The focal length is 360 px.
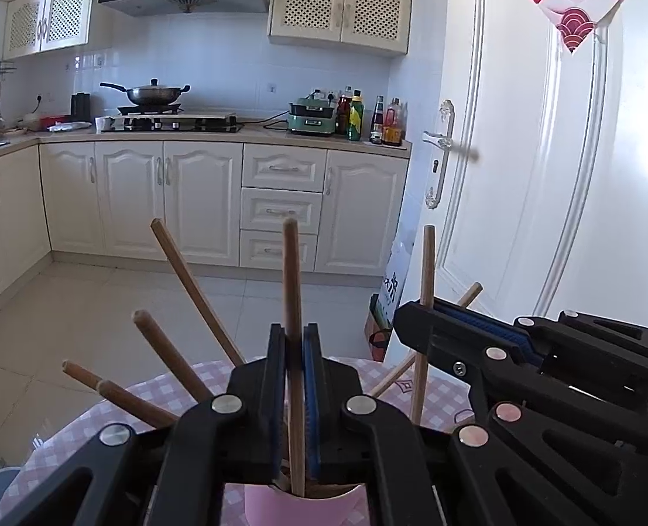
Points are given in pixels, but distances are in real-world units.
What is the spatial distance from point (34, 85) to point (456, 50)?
2654 millimetres

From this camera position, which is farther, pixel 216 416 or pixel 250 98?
pixel 250 98

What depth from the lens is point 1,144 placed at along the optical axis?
1.208 meters

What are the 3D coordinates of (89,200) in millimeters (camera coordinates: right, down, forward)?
(-1260, -325, 1639)

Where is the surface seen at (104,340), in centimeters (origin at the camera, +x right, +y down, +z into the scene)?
(-91.4, 34.0, 129.7)

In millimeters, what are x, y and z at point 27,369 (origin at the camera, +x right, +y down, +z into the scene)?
(-1151, 446, 1023)

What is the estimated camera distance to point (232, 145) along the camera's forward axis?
5.268 ft

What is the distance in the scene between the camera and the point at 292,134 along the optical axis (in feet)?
5.747

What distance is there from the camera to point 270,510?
181mm

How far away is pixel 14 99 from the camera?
1590mm

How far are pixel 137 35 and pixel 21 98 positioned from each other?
0.992 meters

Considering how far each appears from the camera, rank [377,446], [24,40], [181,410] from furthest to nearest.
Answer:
[24,40]
[181,410]
[377,446]

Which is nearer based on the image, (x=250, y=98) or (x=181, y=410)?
(x=181, y=410)

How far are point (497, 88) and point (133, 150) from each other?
5.339 ft

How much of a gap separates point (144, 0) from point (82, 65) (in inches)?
29.75

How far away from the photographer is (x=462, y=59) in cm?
63.6

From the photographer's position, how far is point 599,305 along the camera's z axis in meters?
0.382

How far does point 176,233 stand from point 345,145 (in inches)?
38.29

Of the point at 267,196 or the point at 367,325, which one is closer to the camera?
the point at 367,325

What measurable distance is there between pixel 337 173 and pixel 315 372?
66.27 inches

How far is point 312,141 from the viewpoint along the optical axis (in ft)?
5.369

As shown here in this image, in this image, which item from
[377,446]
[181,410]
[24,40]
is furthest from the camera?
[24,40]

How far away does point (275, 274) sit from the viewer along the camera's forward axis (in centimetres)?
192.7
